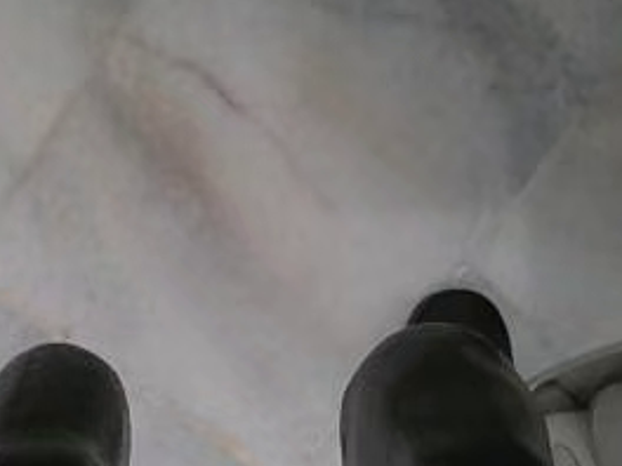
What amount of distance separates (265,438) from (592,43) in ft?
1.022

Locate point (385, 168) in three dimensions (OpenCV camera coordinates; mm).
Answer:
(44, -39, 624)

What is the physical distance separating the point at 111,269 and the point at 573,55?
0.311 metres

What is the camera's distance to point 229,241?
0.622 m

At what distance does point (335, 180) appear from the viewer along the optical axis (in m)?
0.624

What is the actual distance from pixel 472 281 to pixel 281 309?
11.9 centimetres

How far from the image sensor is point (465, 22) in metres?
0.628

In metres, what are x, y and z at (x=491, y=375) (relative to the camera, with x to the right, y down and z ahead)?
(0.016, 0.013, 0.092)

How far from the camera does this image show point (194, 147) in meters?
0.624

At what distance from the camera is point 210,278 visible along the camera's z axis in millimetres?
621

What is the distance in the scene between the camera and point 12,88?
2.049ft

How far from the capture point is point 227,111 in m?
0.625

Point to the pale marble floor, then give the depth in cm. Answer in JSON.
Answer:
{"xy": [187, 140], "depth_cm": 62.4}

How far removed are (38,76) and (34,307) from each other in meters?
0.149

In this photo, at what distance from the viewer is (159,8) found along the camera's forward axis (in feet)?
2.059
